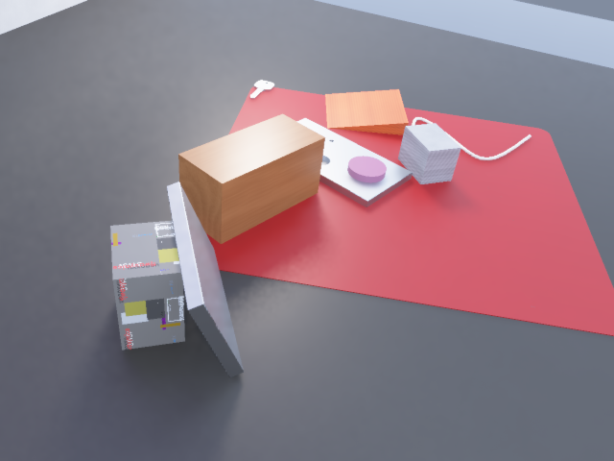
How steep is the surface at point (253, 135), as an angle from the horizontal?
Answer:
0°
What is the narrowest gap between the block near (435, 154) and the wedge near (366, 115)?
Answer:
4.9 cm
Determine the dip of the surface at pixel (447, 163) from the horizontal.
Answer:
90°
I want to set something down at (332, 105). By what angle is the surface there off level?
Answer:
10°
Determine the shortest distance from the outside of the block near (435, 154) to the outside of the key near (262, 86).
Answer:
21.2 cm
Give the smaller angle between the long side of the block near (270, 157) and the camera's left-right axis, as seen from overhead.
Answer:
47°
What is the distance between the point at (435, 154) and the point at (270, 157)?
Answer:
19.6 cm
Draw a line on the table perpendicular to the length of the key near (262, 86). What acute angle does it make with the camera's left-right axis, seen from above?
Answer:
15°
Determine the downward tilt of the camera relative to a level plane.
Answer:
38°
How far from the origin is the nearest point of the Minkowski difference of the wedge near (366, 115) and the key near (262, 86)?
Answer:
7.0 cm
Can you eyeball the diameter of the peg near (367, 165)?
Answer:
4.2 cm
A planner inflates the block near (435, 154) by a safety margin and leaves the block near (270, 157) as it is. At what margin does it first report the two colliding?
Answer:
11.9 cm
